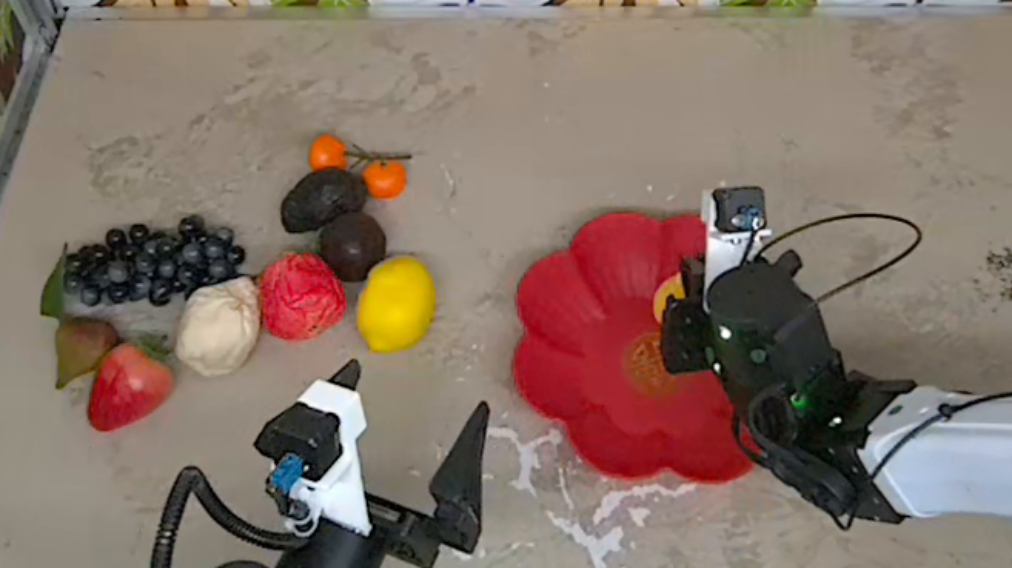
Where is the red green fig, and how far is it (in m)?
(80, 342), 0.934 m
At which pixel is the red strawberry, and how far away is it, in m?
(131, 382), 0.910 m
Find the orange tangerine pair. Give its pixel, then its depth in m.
(385, 174), 1.061 m
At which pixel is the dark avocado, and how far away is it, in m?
(310, 199), 1.010 m
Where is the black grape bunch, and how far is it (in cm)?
(133, 263), 97.4 cm
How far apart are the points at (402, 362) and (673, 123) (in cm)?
37.3
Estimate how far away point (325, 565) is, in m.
0.655
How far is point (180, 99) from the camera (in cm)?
116.5
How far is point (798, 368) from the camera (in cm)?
69.9
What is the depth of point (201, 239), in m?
1.000
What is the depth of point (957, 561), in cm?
86.4
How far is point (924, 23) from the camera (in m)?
1.238
